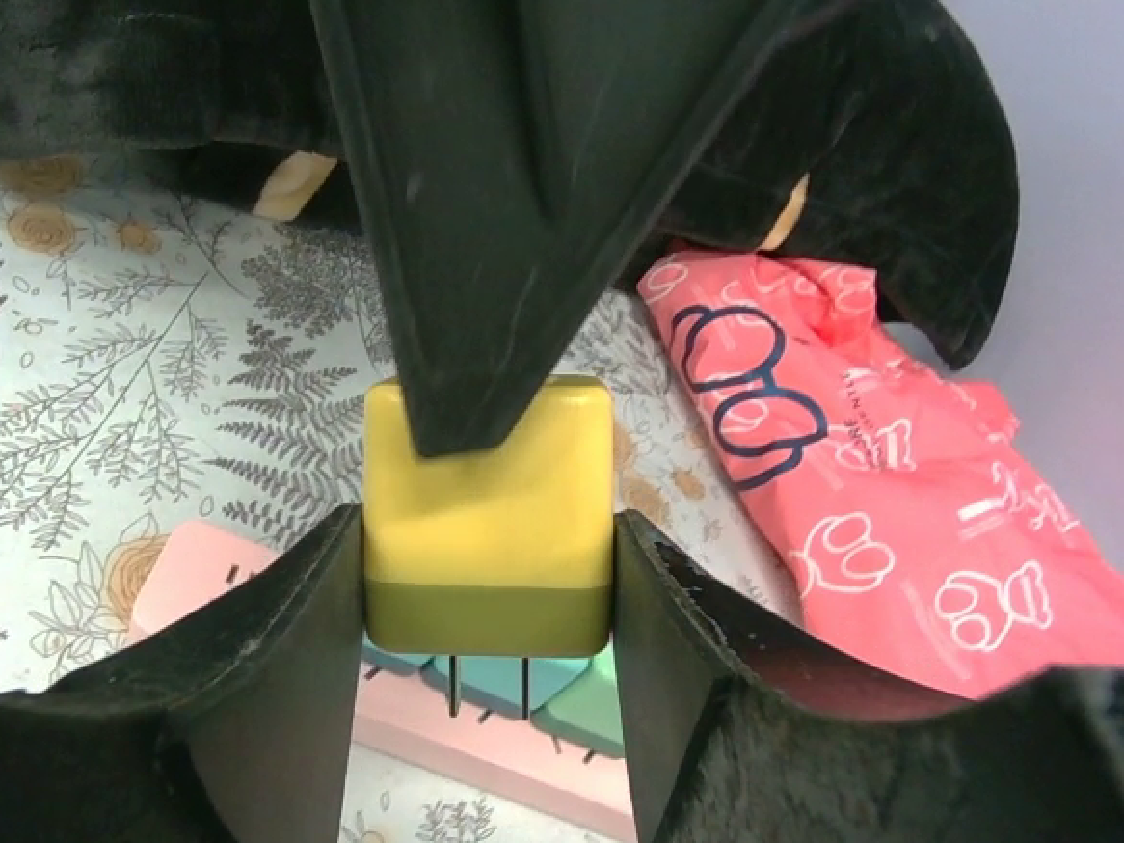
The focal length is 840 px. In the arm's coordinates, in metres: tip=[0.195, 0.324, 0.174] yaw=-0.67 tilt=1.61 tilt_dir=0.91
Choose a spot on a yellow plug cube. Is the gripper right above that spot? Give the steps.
Yellow plug cube: pixel (486, 521)
Where the gripper would land: (487, 528)
Gap right in the image ~ -0.008 m
Gap up in the image ~ -0.011 m
Image right, in the arm's axes = (cos(yaw), sin(yaw)) = (cos(-0.67), sin(-0.67)) = (0.784, -0.621)
Image up, in the arm's axes = (-sin(yaw), cos(yaw)) = (0.621, 0.784)
Move = gap right * image right + gap up * image up = -0.008 * (0.784, -0.621) + (-0.011) * (0.621, 0.784) = (-0.013, -0.004) m
Target = tip + move = (0.195, 0.324) + (-0.013, -0.004) = (0.182, 0.320) m
Length of the move = sqrt((-0.013)**2 + (-0.004)**2) = 0.014 m
Lined up (within 0.02 m)? 0.014 < 0.02, so yes
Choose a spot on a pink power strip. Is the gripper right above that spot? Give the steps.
Pink power strip: pixel (492, 753)
Where the gripper would land: (487, 528)
Gap right in the image ~ 0.069 m
Gap up in the image ~ 0.019 m (measured in the arm's xy plane; from this camera angle, the point appears below the landing spot)
Image right, in the arm's axes = (cos(yaw), sin(yaw)) = (cos(-0.67), sin(-0.67)) = (0.784, -0.621)
Image up, in the arm's axes = (-sin(yaw), cos(yaw)) = (0.621, 0.784)
Move = gap right * image right + gap up * image up = 0.069 * (0.784, -0.621) + 0.019 * (0.621, 0.784) = (0.066, -0.028) m
Target = tip + move = (0.195, 0.324) + (0.066, -0.028) = (0.261, 0.296) m
Length of the move = sqrt(0.066**2 + (-0.028)**2) = 0.072 m
Lined up (within 0.02 m)? 0.072 >= 0.02, so no
